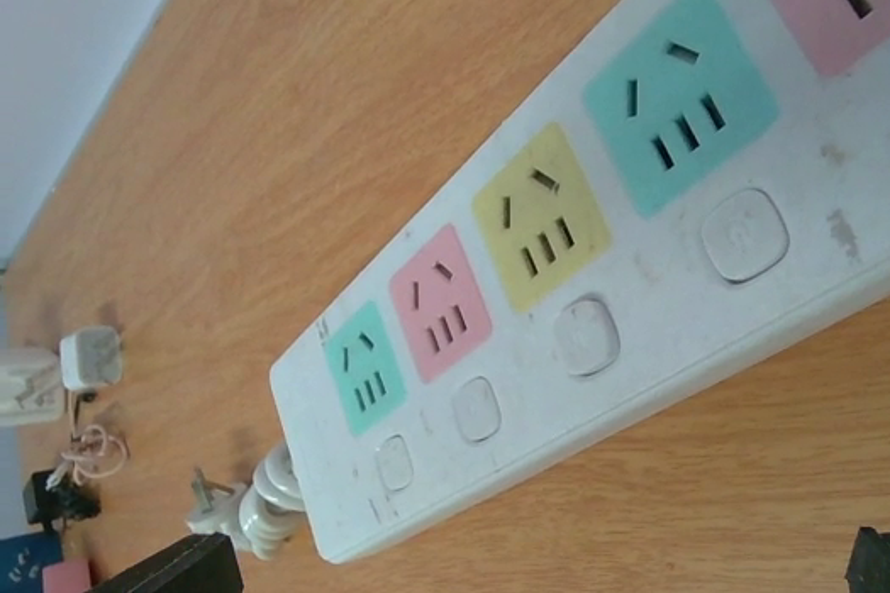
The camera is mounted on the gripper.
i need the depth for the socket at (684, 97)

~12.9 centimetres.

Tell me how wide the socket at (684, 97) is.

~3.3 centimetres.

